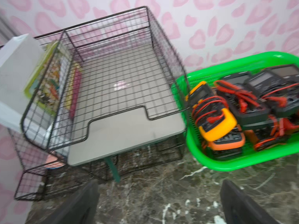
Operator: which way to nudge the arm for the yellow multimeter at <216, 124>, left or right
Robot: right
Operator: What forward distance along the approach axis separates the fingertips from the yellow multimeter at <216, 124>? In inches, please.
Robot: 6.0 inches
